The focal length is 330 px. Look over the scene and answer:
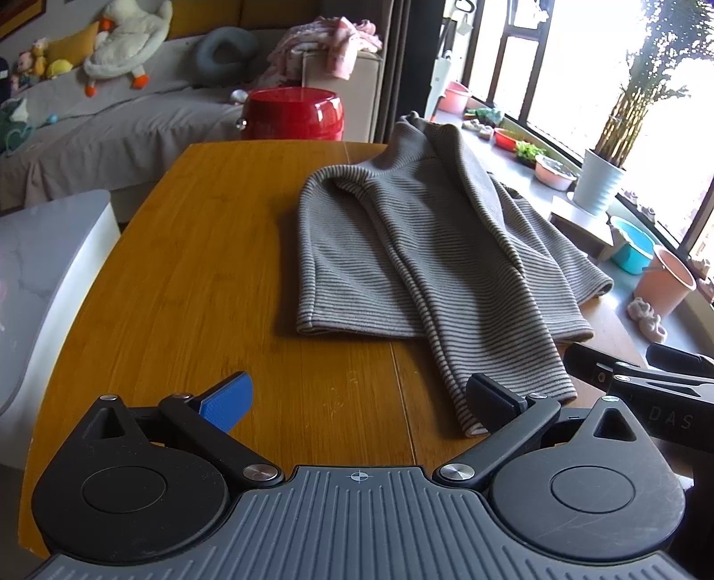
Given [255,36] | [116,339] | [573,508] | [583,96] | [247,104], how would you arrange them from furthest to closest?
[583,96], [255,36], [247,104], [116,339], [573,508]

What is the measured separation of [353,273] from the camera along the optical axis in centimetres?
27.6

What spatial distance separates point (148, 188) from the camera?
37.77 inches

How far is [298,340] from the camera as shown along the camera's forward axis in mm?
230

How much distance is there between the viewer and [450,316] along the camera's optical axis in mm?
238

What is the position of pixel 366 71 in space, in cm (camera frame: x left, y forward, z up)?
(-2.4, 84.4, 67.3)

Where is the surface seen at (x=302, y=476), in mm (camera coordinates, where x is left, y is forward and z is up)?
(11, 60, -37)

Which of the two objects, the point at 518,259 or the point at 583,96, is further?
the point at 583,96

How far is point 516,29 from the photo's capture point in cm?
220.5

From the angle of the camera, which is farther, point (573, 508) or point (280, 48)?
point (280, 48)

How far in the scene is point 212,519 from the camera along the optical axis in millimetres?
45

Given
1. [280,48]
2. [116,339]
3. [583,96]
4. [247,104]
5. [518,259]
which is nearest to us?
[116,339]

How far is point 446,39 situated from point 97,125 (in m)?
3.81

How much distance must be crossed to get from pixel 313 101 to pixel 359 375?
65.8cm

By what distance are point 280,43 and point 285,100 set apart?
0.44 m

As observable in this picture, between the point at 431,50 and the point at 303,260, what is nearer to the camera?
the point at 303,260

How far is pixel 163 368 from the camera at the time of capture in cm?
19.7

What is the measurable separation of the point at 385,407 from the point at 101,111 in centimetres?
178.3

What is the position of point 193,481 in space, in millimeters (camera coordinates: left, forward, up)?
(33, 54, -38)

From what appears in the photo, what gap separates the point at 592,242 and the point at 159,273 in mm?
1476

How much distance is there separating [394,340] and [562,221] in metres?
1.29

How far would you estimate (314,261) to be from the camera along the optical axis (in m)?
0.27

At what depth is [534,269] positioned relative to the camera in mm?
281
